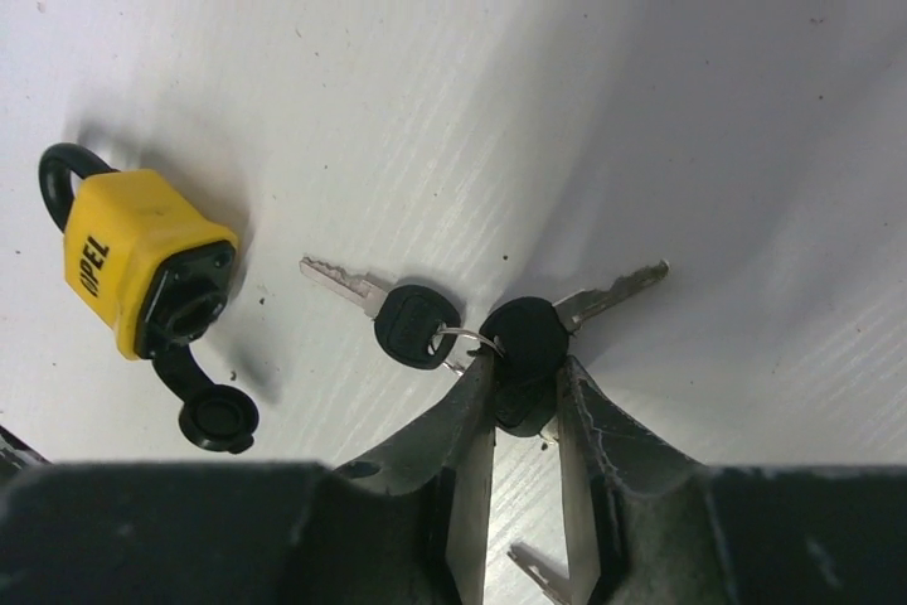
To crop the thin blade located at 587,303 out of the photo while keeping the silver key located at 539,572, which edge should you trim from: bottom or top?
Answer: Top
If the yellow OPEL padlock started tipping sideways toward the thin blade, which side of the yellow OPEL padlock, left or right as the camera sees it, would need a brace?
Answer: Right
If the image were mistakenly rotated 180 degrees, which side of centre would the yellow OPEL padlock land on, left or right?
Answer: Right
